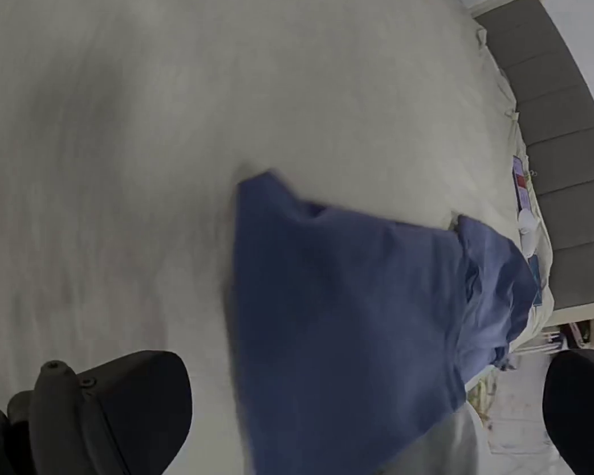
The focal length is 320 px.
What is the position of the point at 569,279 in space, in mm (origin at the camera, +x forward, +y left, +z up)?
(624, -683, -136)

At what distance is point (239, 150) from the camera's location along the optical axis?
0.539 ft

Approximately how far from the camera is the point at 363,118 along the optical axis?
0.820 ft

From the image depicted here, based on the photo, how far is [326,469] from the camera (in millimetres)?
154

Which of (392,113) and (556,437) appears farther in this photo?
(392,113)

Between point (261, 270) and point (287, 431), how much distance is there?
0.084 meters

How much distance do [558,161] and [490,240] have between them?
61.6 cm

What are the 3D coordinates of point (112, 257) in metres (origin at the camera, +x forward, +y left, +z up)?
(0.116, 0.073, -0.010)

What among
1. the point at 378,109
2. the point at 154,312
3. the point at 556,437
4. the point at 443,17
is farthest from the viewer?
the point at 443,17

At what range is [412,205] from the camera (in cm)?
28.3

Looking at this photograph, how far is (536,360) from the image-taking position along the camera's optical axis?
1.938 metres

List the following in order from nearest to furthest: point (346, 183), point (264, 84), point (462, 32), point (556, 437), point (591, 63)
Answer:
point (556, 437) < point (264, 84) < point (346, 183) < point (462, 32) < point (591, 63)

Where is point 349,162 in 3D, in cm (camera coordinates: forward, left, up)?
(22.7, -3.7, 5.5)

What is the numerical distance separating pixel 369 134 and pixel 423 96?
0.167 m

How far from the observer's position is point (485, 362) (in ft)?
1.089

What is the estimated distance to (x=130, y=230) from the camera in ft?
0.401

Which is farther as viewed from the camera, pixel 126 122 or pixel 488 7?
pixel 488 7

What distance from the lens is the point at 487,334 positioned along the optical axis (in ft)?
1.040

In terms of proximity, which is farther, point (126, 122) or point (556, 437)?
point (126, 122)

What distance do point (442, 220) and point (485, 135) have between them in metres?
0.360

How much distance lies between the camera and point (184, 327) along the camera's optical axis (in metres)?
0.131

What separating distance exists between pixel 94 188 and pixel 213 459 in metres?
0.123

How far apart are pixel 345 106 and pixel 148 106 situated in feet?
0.509
